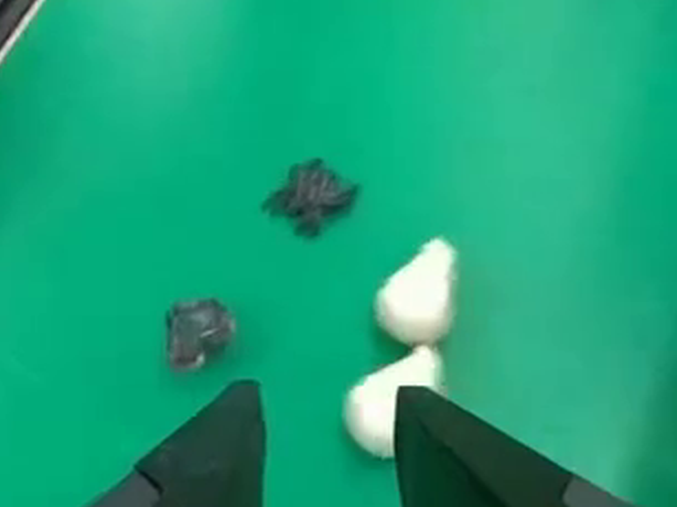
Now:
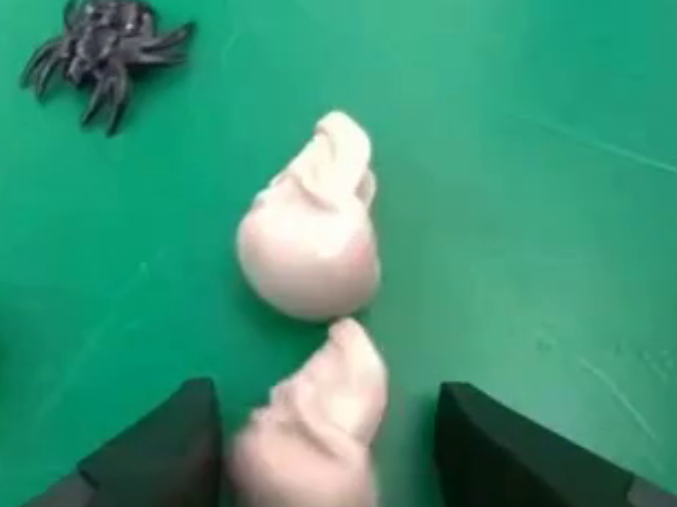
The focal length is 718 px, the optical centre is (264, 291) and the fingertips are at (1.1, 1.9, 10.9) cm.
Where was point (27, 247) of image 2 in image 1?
[262, 292]
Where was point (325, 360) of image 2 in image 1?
[406, 362]
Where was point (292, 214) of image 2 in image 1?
[404, 288]
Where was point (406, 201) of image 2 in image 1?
[475, 289]
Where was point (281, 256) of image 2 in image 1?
[395, 309]
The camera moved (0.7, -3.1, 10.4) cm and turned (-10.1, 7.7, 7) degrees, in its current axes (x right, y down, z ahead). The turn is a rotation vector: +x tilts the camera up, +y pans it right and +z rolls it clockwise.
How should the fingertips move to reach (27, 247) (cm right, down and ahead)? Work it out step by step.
Match in image 1: (262, 292)
Lens distortion: small
With the camera's turn undone = (262, 292) rotated by (10.1, -7.7, -7) degrees = (156, 170)
Parallax in x = 156 - 27 = 129 px
Pixels from centre = 156 - 264 = -108 px
Depth = (focal length * move right - pixels from centre * move ahead) / parallax = (718 * 0.7 - (-108) * 10.4) / 129 = (502.6 - (-1123.2)) / 129 = 1625.8 / 129 = 12.6 cm
Right of the camera = (x - centre x) * depth / focal length = (27 - 264) * 12.6 / 718 = -4.2 cm
Down from the camera = (y - centre y) * depth / focal length = (247 - 291) * 12.6 / 718 = -0.8 cm
Offset = (right, down, depth) - fingertips = (-4.2, -0.8, 12.6) - (1.1, 1.9, 10.9) = (-5.3, -2.7, 1.7) cm
Between the fingers? no
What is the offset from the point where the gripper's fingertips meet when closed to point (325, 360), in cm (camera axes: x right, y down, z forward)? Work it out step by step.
Match in image 1: (406, 362)
Lens distortion: small
With the camera's turn undone = (406, 362) rotated by (10.1, -7.7, -7) degrees = (307, 223)
Parallax in y = 223 - 360 = -137 px
Pixels from centre = 223 - 291 = -68 px
Depth = (focal length * move down - pixels from centre * move ahead) / parallax = (718 * (-3.1) - (-68) * 10.4) / (-137) = (-2225.8 - (-707.2)) / (-137) = -1518.6 / (-137) = 11.1 cm
Right of the camera = (x - centre x) * depth / focal length = (325 - 264) * 11.1 / 718 = 0.9 cm
Down from the camera = (y - centre y) * depth / focal length = (360 - 291) * 11.1 / 718 = 1.1 cm
Offset = (right, down, depth) - fingertips = (0.9, 1.1, 11.1) - (1.1, 1.9, 10.9) = (-0.2, -0.8, 0.2) cm
Between the fingers? yes
